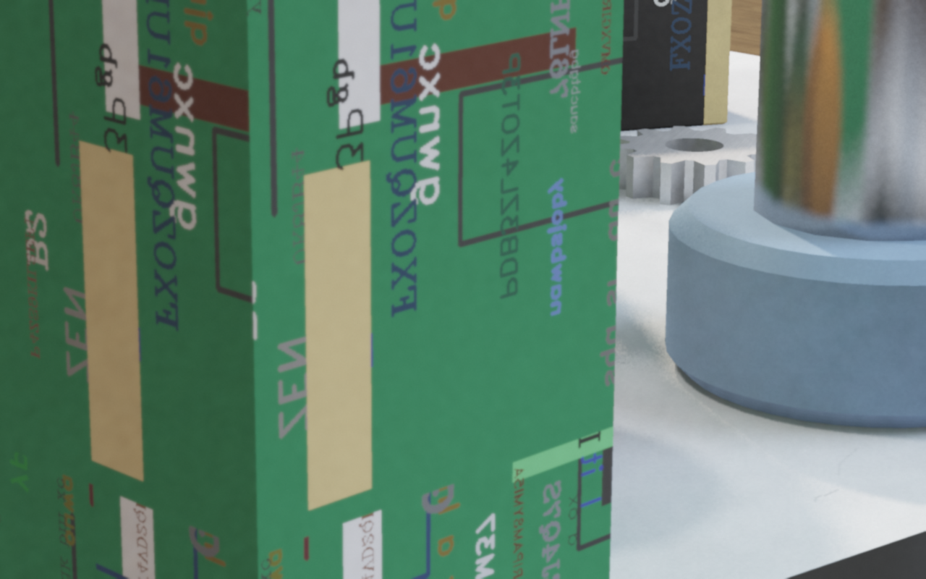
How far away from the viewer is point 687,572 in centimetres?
43.6

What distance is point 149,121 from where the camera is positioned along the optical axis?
283 mm

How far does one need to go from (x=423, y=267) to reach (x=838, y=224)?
23.2 centimetres

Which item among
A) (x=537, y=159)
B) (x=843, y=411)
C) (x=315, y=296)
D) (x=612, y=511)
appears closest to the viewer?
(x=315, y=296)

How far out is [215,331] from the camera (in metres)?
0.282

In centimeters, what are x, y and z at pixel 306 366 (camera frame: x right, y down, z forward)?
(-1.8, 0.9, 28.4)

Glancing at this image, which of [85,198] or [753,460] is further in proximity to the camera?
[753,460]

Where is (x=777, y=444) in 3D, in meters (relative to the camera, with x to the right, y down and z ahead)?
(0.062, 0.030, 0.498)

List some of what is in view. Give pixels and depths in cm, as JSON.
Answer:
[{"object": "gear", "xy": [681, 161], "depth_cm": 67.2}]

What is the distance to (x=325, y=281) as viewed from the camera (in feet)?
0.931

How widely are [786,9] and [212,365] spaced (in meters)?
0.252

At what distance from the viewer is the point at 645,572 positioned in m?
0.436

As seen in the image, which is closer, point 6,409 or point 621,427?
point 6,409

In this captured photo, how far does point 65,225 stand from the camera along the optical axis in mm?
299

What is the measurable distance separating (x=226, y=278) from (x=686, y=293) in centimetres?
25.5

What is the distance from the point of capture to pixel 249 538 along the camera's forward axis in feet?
0.937

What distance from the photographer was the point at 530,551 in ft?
1.048

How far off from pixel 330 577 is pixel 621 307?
0.296 meters
